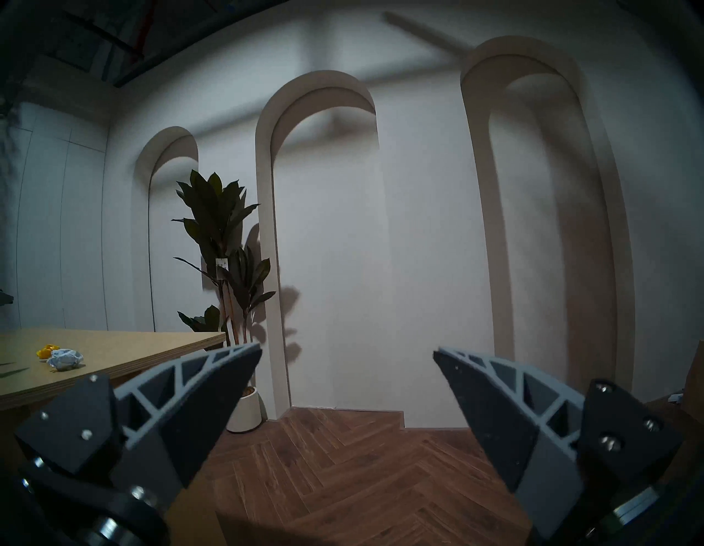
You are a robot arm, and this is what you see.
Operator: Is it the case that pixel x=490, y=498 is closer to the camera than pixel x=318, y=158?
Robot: Yes.
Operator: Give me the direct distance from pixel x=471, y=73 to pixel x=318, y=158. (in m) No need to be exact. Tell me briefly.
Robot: Best guess: 1.1 m.
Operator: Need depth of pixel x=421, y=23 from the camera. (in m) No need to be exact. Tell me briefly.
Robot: Estimated at 1.4 m.
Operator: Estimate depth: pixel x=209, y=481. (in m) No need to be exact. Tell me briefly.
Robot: About 1.0 m from the camera.
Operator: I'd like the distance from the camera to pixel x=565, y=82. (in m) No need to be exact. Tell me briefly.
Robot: 1.3 m from the camera.
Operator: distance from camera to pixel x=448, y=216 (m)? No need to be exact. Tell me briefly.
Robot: 1.4 m, roughly.
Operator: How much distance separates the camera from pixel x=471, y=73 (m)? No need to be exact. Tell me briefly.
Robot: Roughly 1.5 m.
